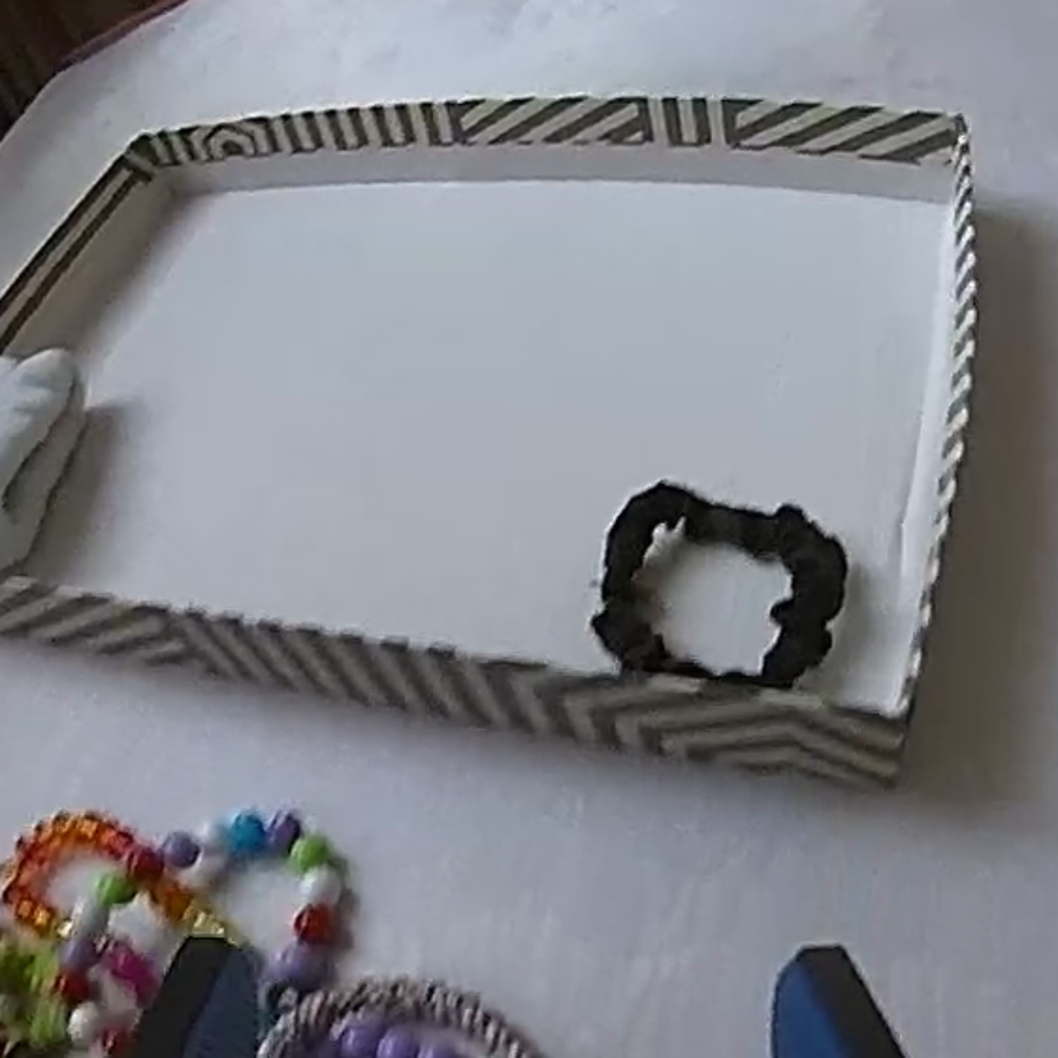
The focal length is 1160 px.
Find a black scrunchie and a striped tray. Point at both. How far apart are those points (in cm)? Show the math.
Black scrunchie: at (780, 533), depth ≈ 28.0 cm
Striped tray: at (624, 712), depth ≈ 25.1 cm
Gap across the image ≈ 6.0 cm
Depth gap = 28.0 − 25.1 = 2.9 cm
Distance = √(gap across the image² + depth gap²) = √(6.0² + 2.9²) = 6.7 cm
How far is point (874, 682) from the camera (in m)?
0.261
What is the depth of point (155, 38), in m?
0.502
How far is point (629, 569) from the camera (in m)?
0.285
